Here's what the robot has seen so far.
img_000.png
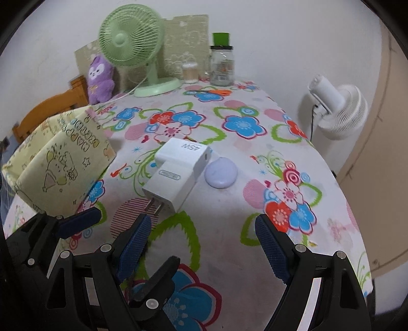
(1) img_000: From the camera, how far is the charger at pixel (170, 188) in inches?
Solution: About 6.0 inches.
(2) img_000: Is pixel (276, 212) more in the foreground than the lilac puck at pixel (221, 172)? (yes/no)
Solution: yes
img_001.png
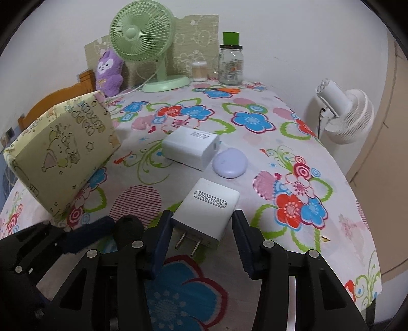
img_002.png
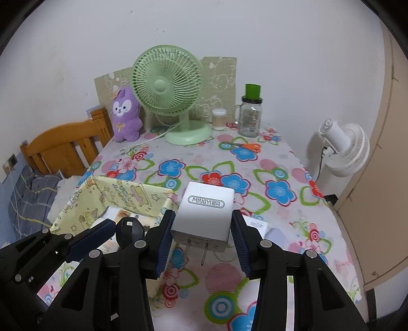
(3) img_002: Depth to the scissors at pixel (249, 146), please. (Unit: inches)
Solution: Its depth is about 19.1 inches.
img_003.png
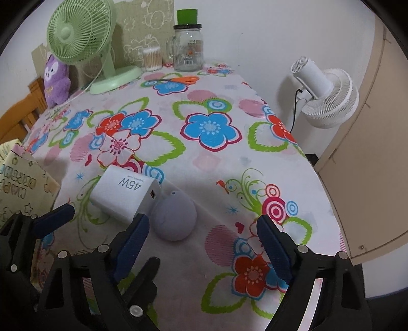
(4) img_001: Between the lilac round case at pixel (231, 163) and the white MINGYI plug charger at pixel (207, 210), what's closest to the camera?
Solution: The nearer one is the white MINGYI plug charger.
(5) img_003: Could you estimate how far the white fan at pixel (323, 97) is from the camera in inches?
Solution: Looks like 15.1 inches.
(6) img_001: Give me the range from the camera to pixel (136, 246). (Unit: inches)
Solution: About 2.9 inches.
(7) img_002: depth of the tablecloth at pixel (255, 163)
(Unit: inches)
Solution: It's about 16.5 inches away.
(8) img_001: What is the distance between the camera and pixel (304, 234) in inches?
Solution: The depth is 4.5 inches.
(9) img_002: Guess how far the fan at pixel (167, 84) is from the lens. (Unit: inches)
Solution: Roughly 13.4 inches.
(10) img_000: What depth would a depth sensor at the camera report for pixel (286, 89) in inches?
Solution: About 22.1 inches from the camera.
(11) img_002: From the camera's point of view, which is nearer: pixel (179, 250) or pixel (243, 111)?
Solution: Pixel (179, 250) is closer.
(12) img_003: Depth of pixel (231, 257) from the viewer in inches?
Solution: Maybe 4.6 inches.
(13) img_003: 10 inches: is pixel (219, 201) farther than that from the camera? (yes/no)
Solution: no
